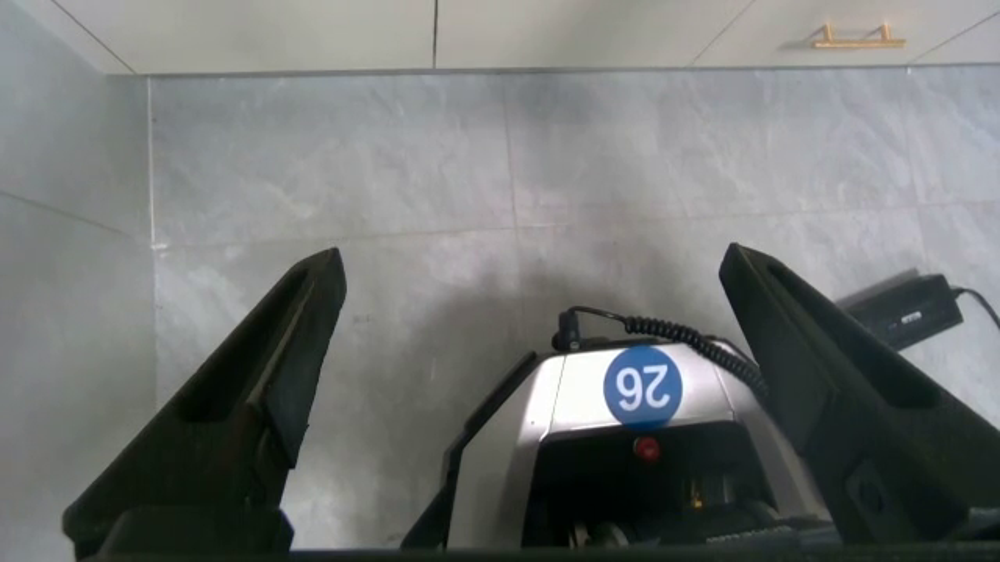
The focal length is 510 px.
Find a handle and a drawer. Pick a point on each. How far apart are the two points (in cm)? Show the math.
Handle: at (828, 44), depth ~ 74.1 cm
Drawer: at (497, 33), depth ~ 68.8 cm
Difference across the image ~ 48.9 cm
Depth difference = 74.1 - 68.8 = 5.3 cm
Straight-line distance = sqrt(difference across the image**2 + depth difference**2) = sqrt(48.9**2 + 5.3**2) = 49.2 cm
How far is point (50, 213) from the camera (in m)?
0.57
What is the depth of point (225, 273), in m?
0.81
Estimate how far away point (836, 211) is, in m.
0.95
